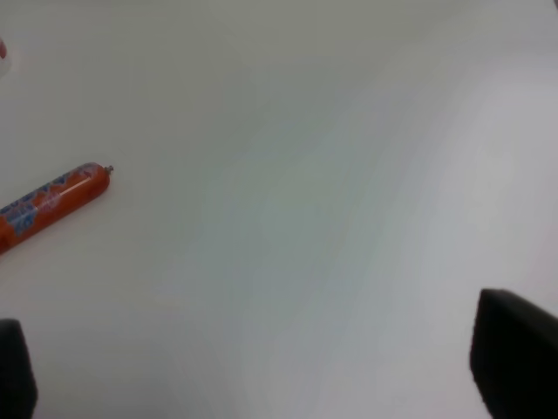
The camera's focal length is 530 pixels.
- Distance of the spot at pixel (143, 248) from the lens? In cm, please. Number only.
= 43.3
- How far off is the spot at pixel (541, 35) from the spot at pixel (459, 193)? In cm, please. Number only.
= 24.7
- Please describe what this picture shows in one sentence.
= A red, tube-shaped object with blue markings lies at the left of a smooth, pale grey surface, with dark gripper fingers visible in the lower corners and a small part of a red and white object at the upper left edge.
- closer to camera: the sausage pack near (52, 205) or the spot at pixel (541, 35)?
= sausage pack near (52, 205)
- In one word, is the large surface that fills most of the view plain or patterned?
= Plain
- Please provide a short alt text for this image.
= A red tube-shaped item on a pale surface, viewed between dark gripper fingers.
